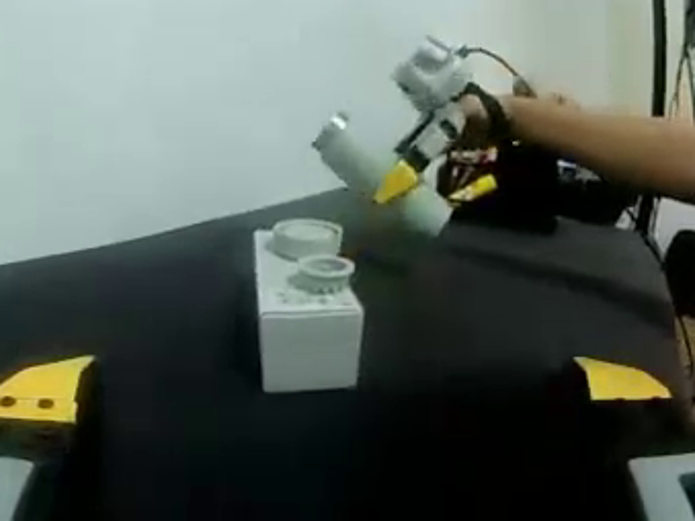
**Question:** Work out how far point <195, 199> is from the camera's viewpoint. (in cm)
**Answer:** Approx. 66.6 centimetres

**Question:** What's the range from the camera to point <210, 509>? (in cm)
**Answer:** Approx. 19.2 centimetres

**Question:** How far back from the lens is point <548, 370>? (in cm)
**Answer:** Approx. 32.1 centimetres

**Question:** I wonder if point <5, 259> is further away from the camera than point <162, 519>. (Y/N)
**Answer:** Y

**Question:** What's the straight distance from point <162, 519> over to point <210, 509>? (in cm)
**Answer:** Approx. 2.6 centimetres

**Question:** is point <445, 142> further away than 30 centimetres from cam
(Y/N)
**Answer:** Y

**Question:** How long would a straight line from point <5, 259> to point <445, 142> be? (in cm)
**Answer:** Approx. 54.6 centimetres

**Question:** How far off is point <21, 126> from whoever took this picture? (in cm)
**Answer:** Approx. 40.0 centimetres

